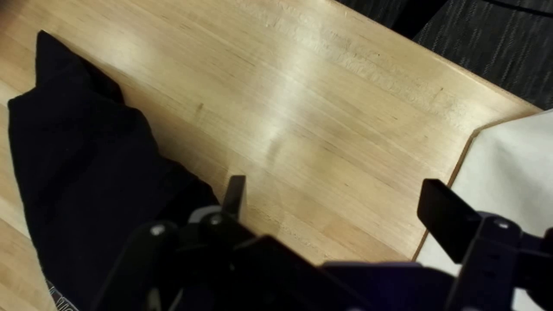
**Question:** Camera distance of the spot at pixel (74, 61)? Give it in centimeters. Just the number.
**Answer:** 33.8

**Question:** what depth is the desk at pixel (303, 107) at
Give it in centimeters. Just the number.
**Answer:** 32.1

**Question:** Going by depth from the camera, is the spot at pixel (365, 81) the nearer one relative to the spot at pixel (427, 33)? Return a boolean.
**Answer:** true

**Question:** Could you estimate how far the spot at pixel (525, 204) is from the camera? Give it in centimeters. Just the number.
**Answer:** 29.2

